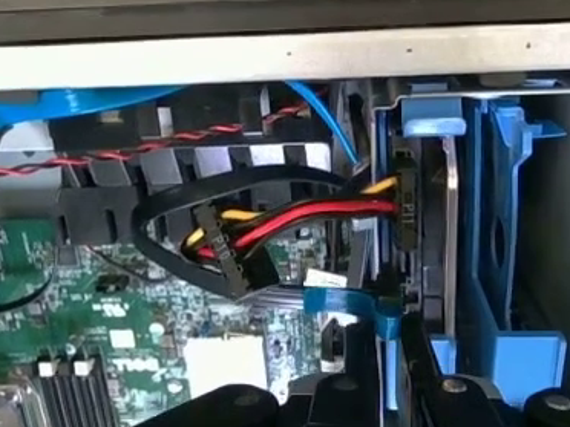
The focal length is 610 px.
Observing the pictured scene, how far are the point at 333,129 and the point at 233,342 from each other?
181 millimetres

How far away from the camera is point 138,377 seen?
1.222ft

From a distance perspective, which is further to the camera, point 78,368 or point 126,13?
point 78,368

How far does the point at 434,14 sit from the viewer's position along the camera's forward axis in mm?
134

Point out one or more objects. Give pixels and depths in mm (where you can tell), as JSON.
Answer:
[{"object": "flat blue cable", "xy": [348, 302]}, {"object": "board", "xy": [34, 338], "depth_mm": 369}, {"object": "disk", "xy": [451, 248], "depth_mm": 178}]

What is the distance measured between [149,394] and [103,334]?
47mm

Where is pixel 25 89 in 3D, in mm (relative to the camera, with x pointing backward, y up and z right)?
(-154, 31, -64)

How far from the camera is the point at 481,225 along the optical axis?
0.223 m

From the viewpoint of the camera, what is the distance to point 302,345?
35.2 cm

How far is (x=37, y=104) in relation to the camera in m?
0.163

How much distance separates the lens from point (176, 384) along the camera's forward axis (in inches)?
14.53

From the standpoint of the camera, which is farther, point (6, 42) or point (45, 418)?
point (45, 418)

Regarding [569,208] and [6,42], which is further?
[569,208]

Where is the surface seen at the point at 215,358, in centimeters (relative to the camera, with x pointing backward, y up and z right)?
(-35.6, -8.3, -3.9)

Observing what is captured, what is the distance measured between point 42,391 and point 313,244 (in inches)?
7.52

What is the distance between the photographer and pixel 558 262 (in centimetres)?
22.2

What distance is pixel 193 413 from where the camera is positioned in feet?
0.333
